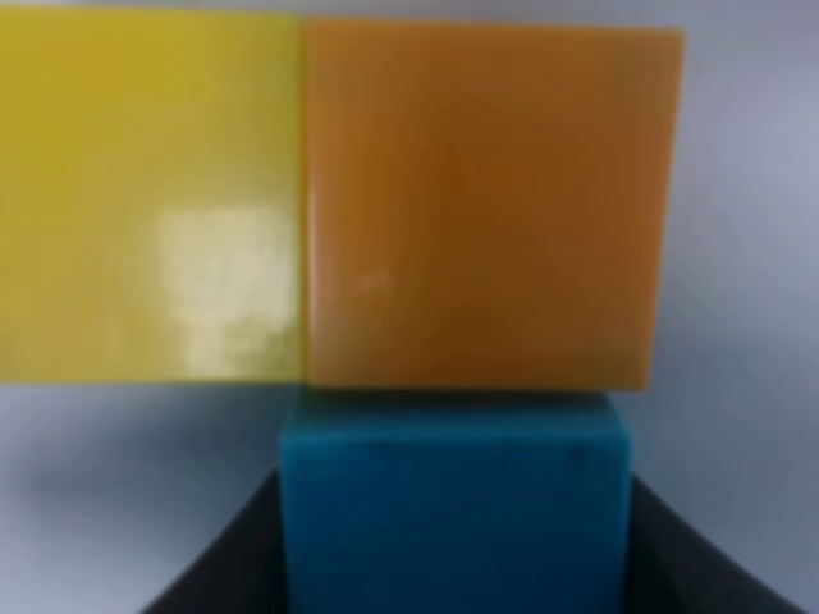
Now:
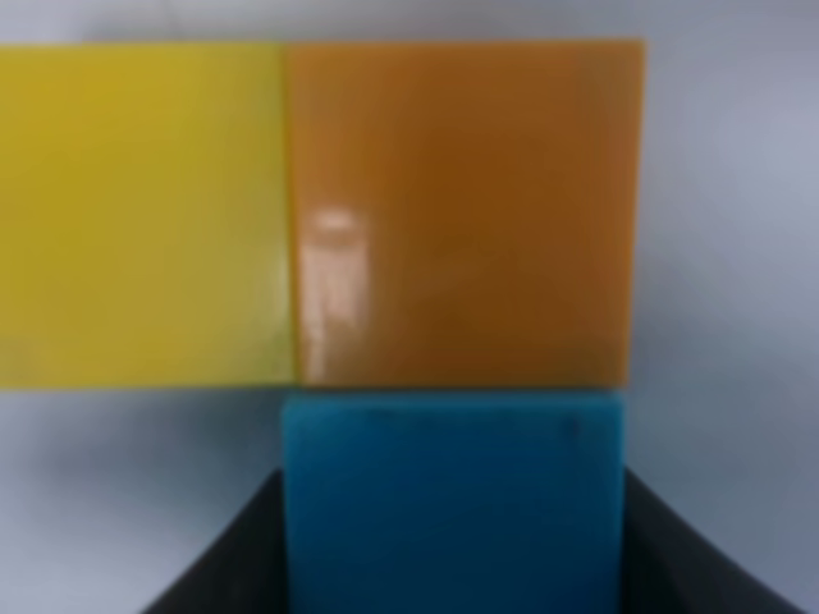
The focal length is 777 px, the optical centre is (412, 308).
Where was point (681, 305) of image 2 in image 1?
[715, 258]
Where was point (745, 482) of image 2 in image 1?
[776, 456]
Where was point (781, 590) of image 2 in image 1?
on the gripper
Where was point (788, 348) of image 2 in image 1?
out of view
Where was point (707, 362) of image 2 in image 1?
[740, 323]
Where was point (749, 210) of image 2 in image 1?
[794, 155]
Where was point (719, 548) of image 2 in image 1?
on the gripper
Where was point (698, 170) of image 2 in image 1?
[740, 109]
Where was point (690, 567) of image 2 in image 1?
on the gripper
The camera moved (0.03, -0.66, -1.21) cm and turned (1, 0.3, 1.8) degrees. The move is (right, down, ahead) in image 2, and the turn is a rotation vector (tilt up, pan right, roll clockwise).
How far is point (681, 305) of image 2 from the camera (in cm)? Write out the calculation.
Same point in image 1: (715, 258)
Lens distortion: small
Without the rotation = (715, 258) rotated by (-1, -0.3, -1.8) degrees = (709, 262)
Disparity in y = 262 - 305 = -43 px
Pixels from centre = 262 - 308 = -46 px
Depth = (focal length * move down - pixels from centre * move ahead) / disparity = (777 * (-0.66) - (-46) * (-1.21)) / (-43) = (-512.82 - 55.66) / (-43) = -568.48 / (-43) = 13.2 cm
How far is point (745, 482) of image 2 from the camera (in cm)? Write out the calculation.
Same point in image 1: (776, 456)
Lens distortion: small
Without the rotation = (776, 456) rotated by (-1, -0.3, -1.8) degrees = (777, 458)
Disparity in x = 777 - 745 = 32 px
Pixels from centre = 777 - 412 = 365 px
Depth = (focal length * move right - pixels from centre * move ahead) / disparity = (777 * 0.03 - 365 * (-1.21)) / 32 = (23.31 - (-441.65)) / 32 = 464.96 / 32 = 14.5 cm
